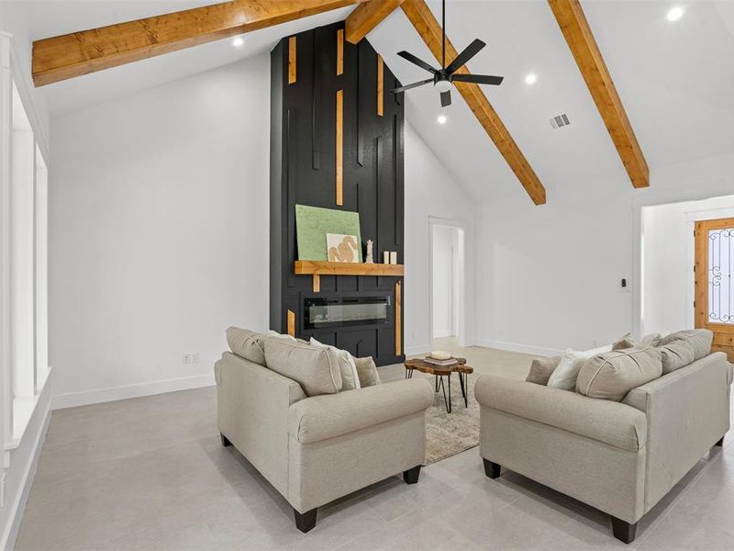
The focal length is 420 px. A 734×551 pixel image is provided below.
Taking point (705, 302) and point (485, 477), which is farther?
point (705, 302)

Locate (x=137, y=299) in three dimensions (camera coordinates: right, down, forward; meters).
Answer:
(-2.45, 0.26, 4.48)

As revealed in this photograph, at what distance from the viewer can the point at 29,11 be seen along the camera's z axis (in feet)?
7.98

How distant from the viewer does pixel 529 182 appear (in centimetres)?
672

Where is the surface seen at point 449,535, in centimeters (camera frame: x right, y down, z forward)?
(40, 128, 204)

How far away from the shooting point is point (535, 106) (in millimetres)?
5613

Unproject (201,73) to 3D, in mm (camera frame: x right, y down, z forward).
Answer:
(-1914, -2341, 4857)

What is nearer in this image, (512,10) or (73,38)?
(73,38)

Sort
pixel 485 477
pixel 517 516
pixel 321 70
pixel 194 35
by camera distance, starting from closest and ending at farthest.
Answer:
pixel 517 516 < pixel 485 477 < pixel 194 35 < pixel 321 70

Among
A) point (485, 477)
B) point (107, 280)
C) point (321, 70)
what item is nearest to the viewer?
point (485, 477)

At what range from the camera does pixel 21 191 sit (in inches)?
113

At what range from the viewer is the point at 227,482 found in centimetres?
262

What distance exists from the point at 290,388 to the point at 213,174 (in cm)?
359

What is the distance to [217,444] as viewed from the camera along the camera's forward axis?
10.5ft

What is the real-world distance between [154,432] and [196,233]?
2262 millimetres

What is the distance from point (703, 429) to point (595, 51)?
13.2 feet

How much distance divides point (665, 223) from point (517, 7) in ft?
14.1

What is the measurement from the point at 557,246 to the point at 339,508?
571cm

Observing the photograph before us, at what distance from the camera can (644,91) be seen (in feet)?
15.7

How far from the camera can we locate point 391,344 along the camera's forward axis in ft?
20.2

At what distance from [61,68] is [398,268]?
14.2ft

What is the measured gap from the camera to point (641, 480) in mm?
1946

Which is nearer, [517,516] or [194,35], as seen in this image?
[517,516]
